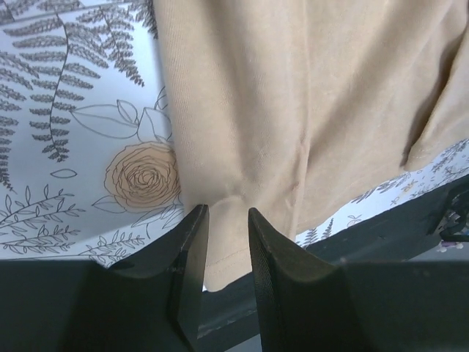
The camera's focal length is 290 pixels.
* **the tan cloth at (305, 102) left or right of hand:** Right
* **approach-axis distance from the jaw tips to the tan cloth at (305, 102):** 4.1 centimeters
